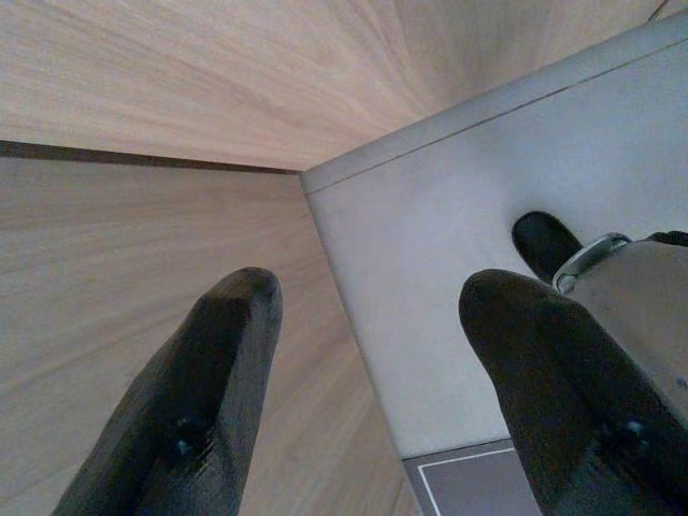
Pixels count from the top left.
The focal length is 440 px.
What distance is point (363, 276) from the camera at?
73.2 centimetres

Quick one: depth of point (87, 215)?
33.4 centimetres

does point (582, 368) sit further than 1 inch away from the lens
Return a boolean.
True

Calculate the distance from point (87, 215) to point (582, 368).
36.3 centimetres

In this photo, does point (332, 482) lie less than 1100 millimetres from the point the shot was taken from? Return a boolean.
True

